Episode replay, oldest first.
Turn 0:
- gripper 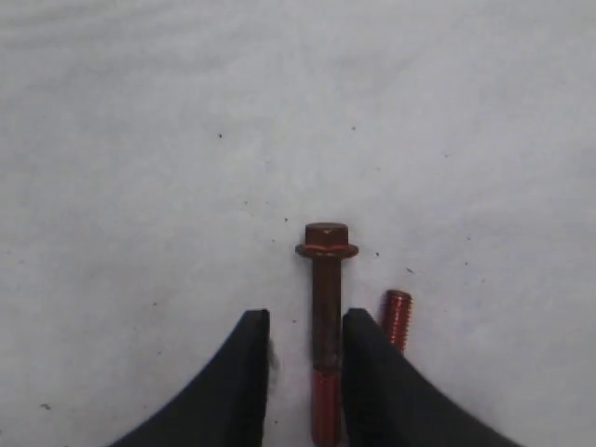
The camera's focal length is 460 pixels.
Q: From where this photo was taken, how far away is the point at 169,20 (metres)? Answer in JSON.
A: {"estimate_m": 0.158}
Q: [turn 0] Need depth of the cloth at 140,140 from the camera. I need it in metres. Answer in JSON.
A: {"estimate_m": 0.160}
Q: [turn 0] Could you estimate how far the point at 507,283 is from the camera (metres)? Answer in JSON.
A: {"estimate_m": 0.167}
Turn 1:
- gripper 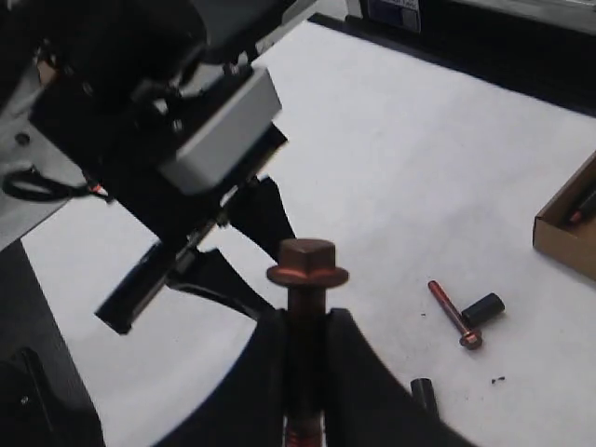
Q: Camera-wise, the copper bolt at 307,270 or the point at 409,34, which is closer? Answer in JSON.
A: {"estimate": "copper bolt at 307,270"}
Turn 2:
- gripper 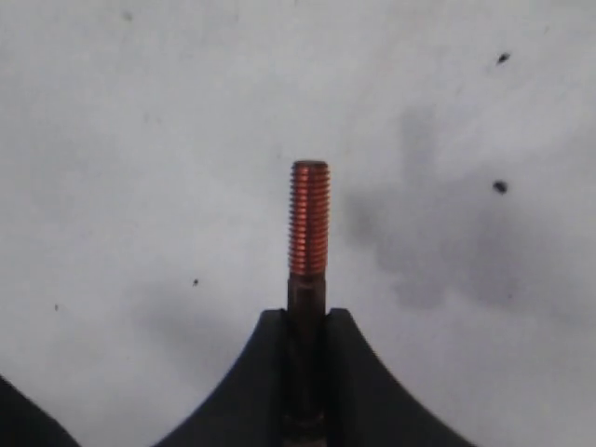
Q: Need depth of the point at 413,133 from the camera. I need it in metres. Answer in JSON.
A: {"estimate_m": 0.159}
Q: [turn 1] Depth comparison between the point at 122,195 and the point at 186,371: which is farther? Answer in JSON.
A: {"estimate": "point at 186,371"}
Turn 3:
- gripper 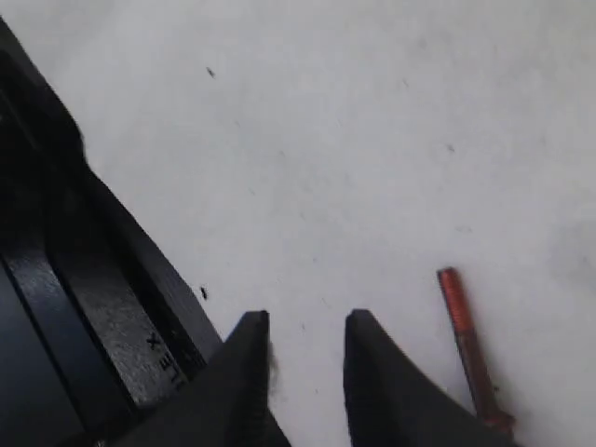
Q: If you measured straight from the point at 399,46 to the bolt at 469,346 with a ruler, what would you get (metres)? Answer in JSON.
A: {"estimate_m": 0.140}
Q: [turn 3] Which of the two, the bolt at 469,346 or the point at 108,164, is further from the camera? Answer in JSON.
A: {"estimate": "point at 108,164"}
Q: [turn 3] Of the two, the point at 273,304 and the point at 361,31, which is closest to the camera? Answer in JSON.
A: {"estimate": "point at 361,31"}
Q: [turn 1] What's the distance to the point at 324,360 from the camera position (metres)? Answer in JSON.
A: {"estimate_m": 0.100}
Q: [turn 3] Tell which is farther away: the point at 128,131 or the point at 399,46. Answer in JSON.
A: {"estimate": "point at 128,131"}
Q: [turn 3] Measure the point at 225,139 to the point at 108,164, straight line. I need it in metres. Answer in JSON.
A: {"estimate_m": 0.108}
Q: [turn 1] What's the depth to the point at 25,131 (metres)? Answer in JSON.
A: {"estimate_m": 2.406}
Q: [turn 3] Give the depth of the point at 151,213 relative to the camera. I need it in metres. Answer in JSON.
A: {"estimate_m": 0.315}
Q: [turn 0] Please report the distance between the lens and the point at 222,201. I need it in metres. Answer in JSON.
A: {"estimate_m": 0.162}
